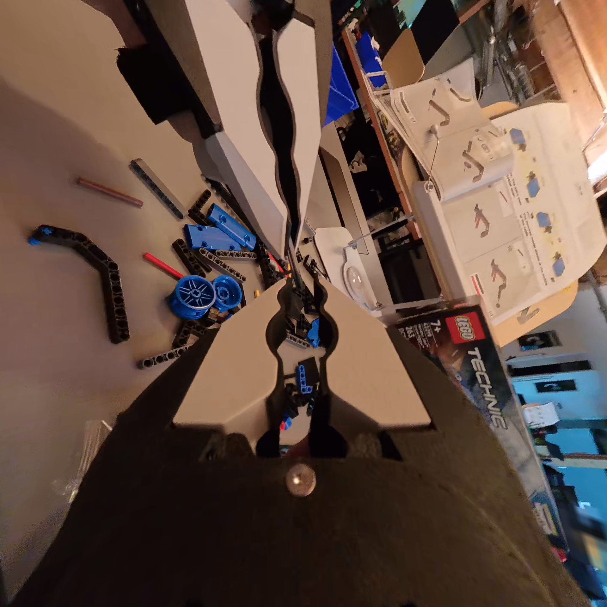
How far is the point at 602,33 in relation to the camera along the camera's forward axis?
3.713m

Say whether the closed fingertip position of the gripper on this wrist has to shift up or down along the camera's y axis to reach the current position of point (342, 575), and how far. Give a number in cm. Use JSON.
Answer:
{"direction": "down", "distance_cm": 5.6}

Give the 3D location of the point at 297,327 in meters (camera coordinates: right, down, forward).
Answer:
(-0.008, 0.030, 0.318)

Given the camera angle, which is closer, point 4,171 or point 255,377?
point 255,377

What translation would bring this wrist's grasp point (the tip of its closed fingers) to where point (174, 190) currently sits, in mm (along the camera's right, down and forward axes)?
(-121, -91, 86)

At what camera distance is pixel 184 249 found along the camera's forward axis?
22.3 cm

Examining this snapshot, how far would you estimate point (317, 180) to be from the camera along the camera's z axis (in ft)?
1.658

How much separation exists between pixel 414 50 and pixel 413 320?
83.90 inches

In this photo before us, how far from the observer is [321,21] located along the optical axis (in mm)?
120

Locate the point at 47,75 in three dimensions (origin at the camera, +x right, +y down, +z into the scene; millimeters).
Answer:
(-182, -162, 181)

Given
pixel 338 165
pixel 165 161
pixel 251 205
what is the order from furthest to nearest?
pixel 338 165 → pixel 165 161 → pixel 251 205

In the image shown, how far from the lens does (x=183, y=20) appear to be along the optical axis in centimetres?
8.3

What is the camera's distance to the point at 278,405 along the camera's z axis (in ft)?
0.250

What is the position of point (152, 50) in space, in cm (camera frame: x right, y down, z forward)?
(-5.6, -9.4, 9.4)

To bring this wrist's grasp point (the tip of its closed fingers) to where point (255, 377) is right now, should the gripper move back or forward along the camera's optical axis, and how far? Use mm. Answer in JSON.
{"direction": "back", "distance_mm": 78}

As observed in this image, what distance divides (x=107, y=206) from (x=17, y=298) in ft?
0.281

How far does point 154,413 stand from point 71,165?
0.685 feet

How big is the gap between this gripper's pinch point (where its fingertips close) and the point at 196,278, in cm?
10.2

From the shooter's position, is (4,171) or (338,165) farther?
(338,165)

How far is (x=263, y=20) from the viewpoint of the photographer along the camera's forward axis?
0.377 feet

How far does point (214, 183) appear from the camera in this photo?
0.894 ft

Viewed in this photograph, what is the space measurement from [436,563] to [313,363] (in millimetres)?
288

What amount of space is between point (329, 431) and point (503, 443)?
191mm

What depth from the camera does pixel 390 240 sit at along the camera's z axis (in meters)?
3.106

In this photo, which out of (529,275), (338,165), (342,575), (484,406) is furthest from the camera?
(338,165)

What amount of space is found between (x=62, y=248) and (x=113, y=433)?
0.160m

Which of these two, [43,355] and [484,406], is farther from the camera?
[484,406]
